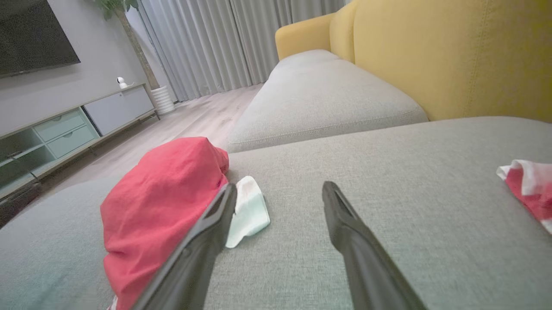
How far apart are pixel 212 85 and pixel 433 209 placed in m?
3.99

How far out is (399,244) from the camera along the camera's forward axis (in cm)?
17.3

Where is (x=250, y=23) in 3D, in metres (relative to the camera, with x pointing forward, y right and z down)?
(3.103, -0.384, -2.220)

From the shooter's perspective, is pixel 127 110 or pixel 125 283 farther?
pixel 127 110

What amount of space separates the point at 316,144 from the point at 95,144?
254.1 centimetres

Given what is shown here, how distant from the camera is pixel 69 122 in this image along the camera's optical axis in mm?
1765

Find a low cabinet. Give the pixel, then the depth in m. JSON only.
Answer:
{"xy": [65, 125], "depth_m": 1.733}

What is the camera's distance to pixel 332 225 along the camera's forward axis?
0.09 meters

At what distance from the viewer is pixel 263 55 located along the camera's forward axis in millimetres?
3319

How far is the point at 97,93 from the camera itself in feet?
7.72

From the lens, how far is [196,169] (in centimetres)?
21.8

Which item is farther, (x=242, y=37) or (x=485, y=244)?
(x=242, y=37)

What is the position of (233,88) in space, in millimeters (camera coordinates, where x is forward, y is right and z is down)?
(3650, -736, -1444)

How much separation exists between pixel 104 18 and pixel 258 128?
337.9 cm

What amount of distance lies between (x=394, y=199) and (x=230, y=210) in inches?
7.31

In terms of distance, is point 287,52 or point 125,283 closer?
point 125,283

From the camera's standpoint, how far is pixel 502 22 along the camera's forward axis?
0.34 meters

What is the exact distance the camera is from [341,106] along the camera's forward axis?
1.855 feet
